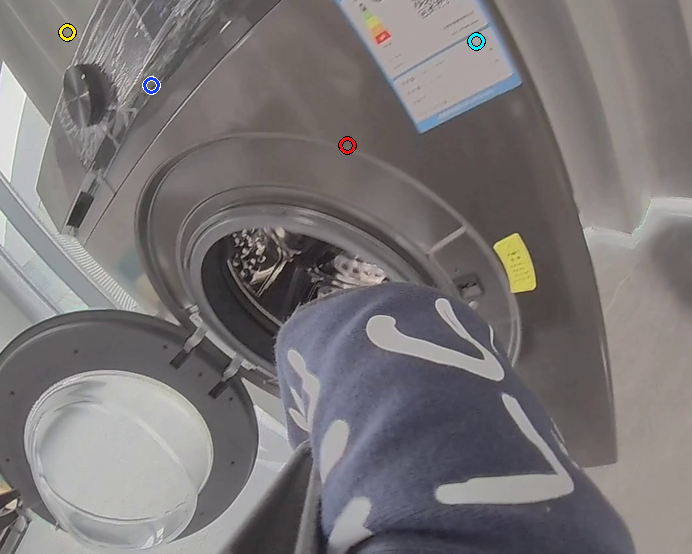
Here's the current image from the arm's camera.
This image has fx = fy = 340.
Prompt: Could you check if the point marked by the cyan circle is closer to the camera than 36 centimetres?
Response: Yes

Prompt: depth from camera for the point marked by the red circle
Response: About 22.0 centimetres

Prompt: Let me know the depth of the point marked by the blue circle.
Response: About 21.9 centimetres

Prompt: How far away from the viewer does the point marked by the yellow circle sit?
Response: About 69.8 centimetres

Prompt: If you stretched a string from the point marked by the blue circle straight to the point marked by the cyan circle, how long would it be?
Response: About 23.2 centimetres

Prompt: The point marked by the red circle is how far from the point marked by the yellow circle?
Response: About 117.3 centimetres

